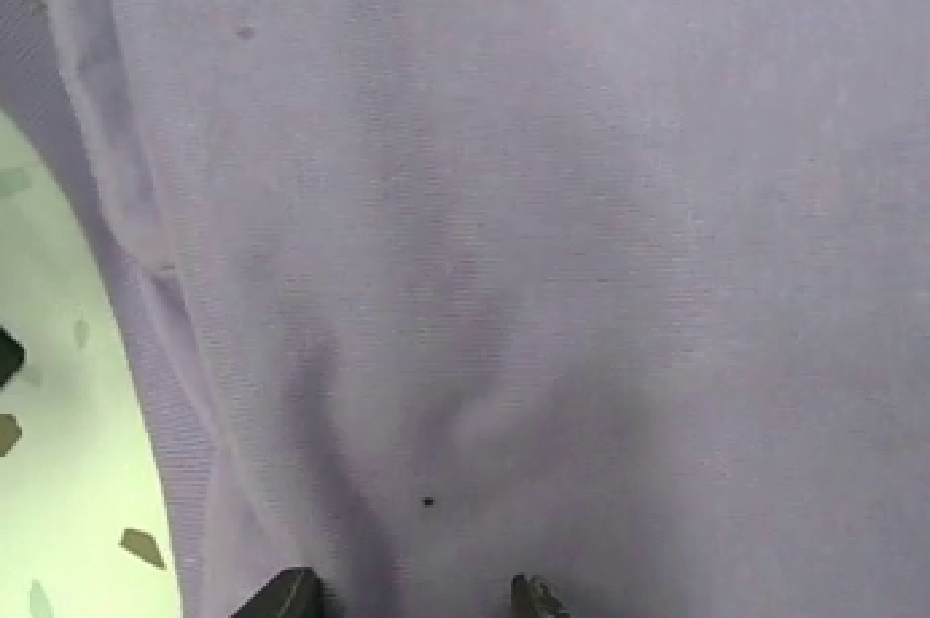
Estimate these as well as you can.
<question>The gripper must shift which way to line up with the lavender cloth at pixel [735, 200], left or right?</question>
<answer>For the lavender cloth at pixel [735, 200], it's right.</answer>
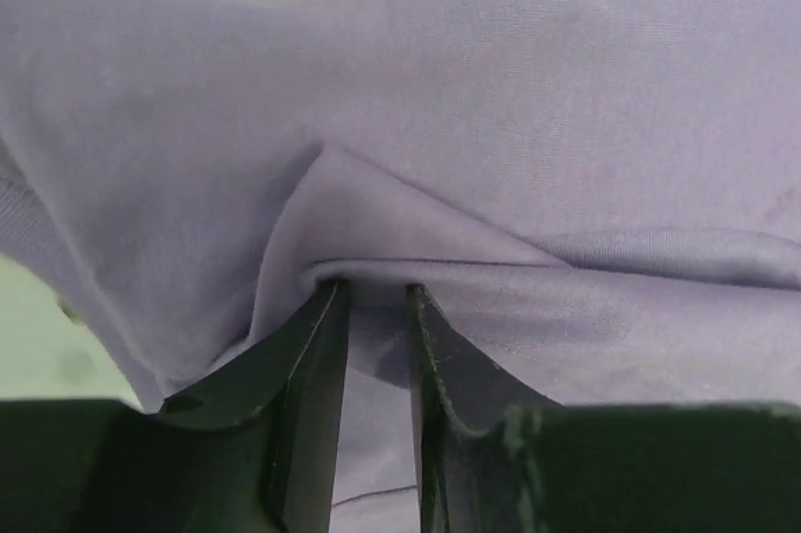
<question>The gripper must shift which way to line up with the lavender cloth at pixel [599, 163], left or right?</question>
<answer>For the lavender cloth at pixel [599, 163], it's right.</answer>
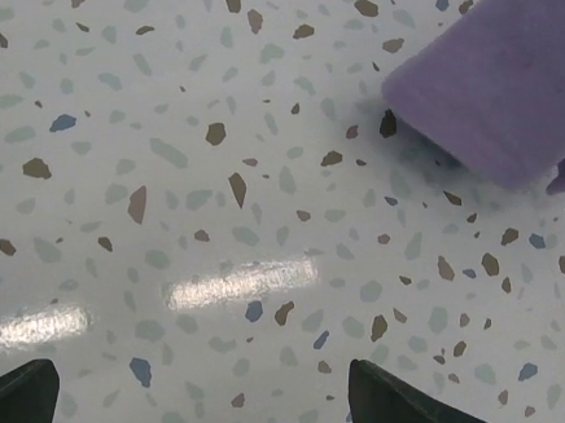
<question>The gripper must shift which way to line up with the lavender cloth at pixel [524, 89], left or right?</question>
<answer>For the lavender cloth at pixel [524, 89], it's right.</answer>
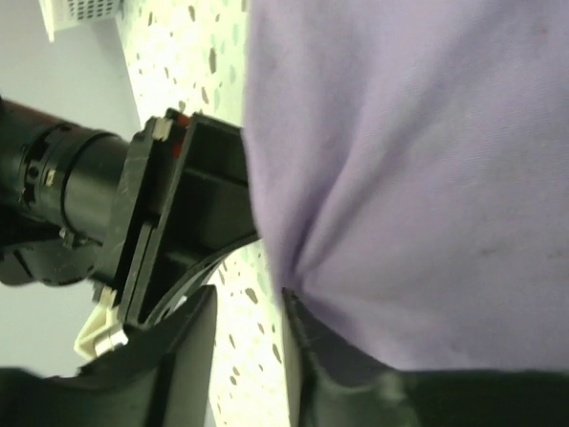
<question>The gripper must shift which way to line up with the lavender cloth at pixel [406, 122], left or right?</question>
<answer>For the lavender cloth at pixel [406, 122], it's right.</answer>
